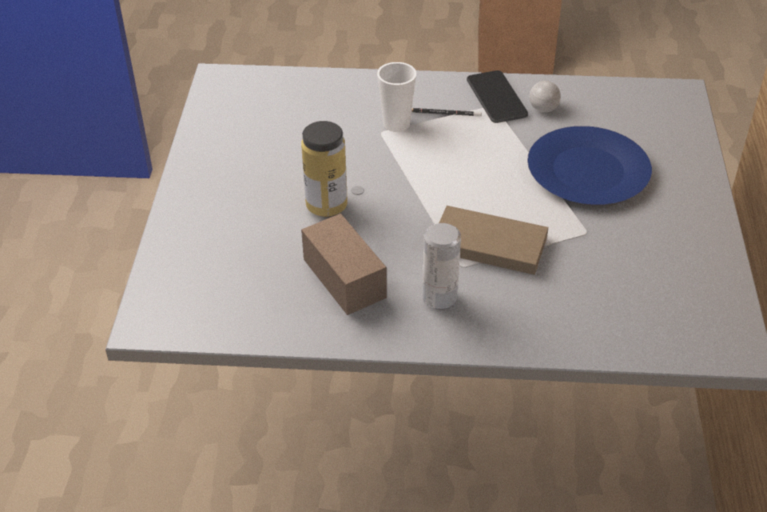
<question>What's the depth of the jar at x=324, y=168 in this frame in meters?</question>
<answer>The jar at x=324, y=168 sits about 1.7 metres away.</answer>
<question>Guess how far the phone at x=497, y=96 is from the lens. In meters, please.</question>
<answer>The depth is 2.0 metres.</answer>
<question>What's the spatial distance between the phone at x=497, y=96 and the cup at x=396, y=94 in meters?</question>
<answer>Straight line: 0.2 metres.</answer>
<question>How far away from the viewer does the can at x=441, y=266 sit in meters?</question>
<answer>It's 1.6 metres away.</answer>
<question>How far away from the viewer does the cup at x=396, y=94 sit in meters?</question>
<answer>1.9 metres or so.</answer>
